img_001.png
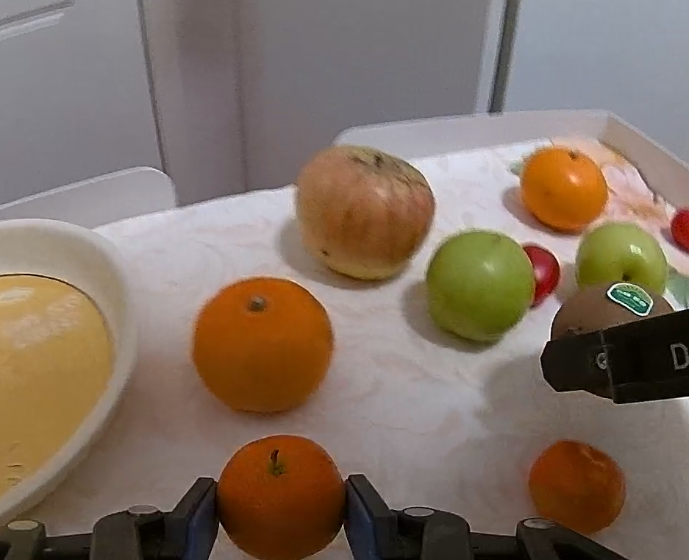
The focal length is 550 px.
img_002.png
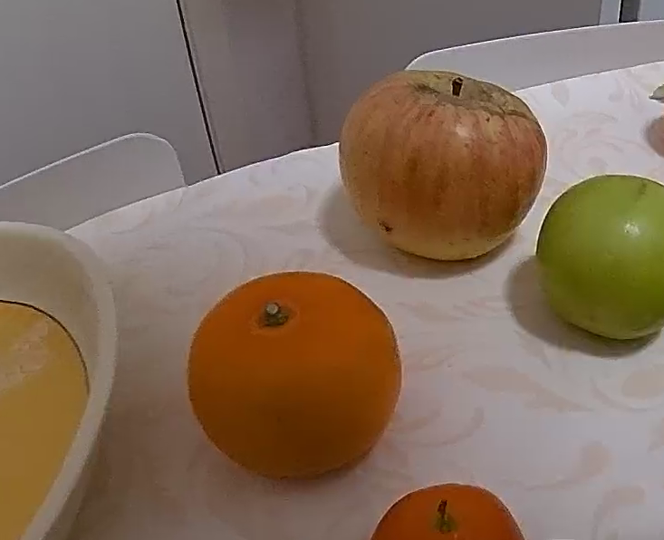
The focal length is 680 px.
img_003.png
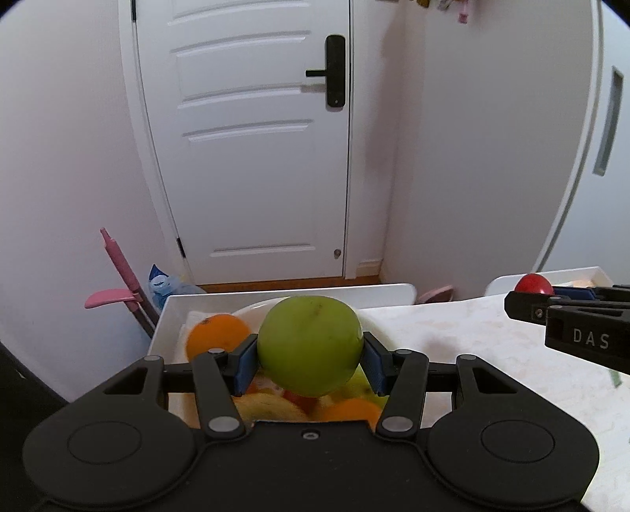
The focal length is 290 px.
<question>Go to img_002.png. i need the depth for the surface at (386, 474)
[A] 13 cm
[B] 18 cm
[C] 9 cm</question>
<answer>B</answer>
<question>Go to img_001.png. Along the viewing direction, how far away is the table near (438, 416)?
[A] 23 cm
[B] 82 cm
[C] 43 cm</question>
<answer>A</answer>
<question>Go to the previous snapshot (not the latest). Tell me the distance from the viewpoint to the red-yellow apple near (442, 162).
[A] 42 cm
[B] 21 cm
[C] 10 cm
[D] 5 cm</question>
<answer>B</answer>
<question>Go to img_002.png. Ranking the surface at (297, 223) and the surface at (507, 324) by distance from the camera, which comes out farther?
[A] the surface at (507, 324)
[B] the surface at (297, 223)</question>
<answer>B</answer>
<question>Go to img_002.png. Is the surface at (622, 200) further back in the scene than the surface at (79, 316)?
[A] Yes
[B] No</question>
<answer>B</answer>
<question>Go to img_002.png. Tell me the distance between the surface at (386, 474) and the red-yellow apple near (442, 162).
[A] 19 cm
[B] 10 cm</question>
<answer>B</answer>
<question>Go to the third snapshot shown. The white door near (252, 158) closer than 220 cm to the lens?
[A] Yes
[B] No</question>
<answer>A</answer>
